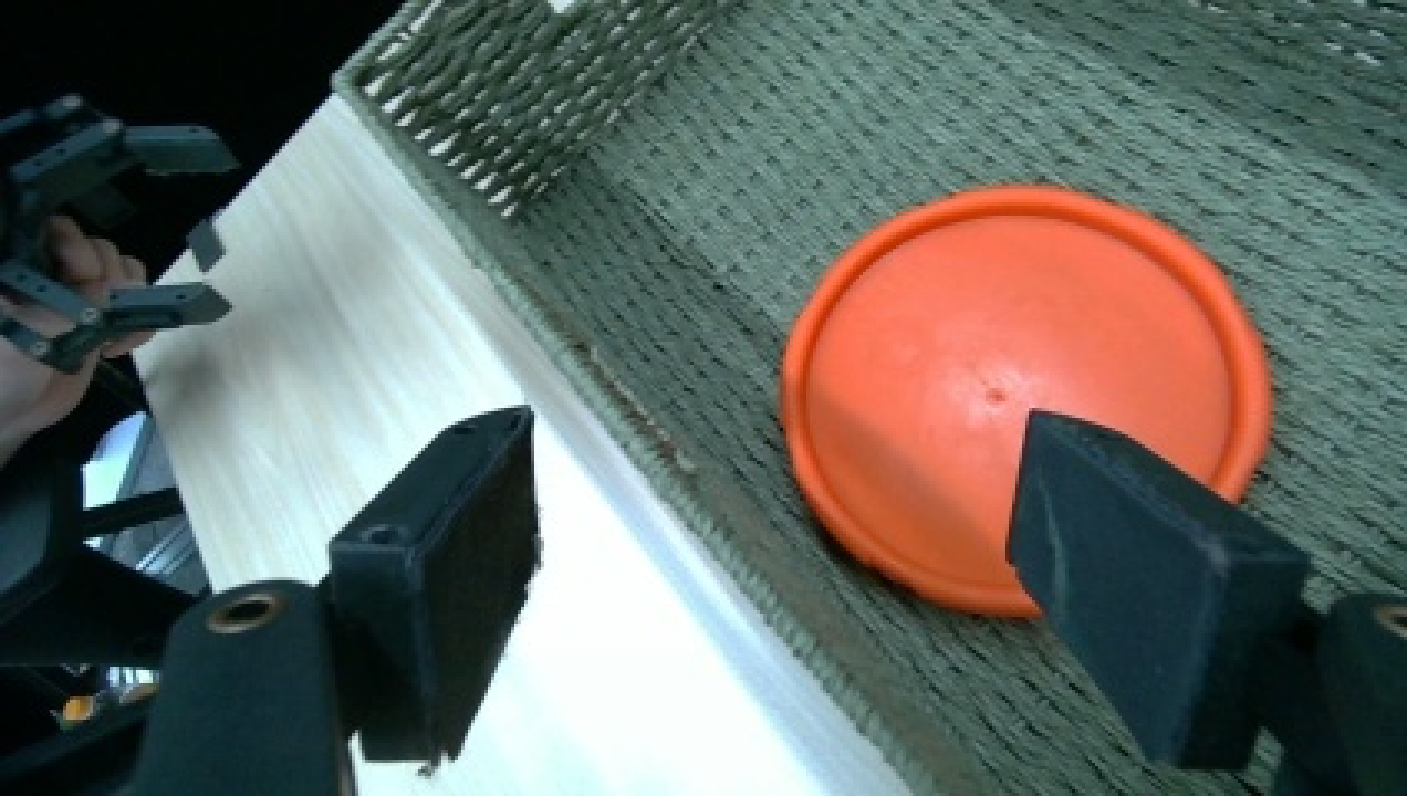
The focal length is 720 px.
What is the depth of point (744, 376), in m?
0.30
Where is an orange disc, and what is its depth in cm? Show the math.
Location: (1013, 383)
Edges: (809, 504), (1219, 272)
Size in pixels = √((1219 - 809)² + (504 - 272)²) = 471 px
Physical size ≈ 15.1 cm
Distance from the camera = focal length × physical size / size in pixels = 720 × 15.1 / 471 = 23.1 cm
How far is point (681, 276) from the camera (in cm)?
32.8
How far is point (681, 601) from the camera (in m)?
0.28
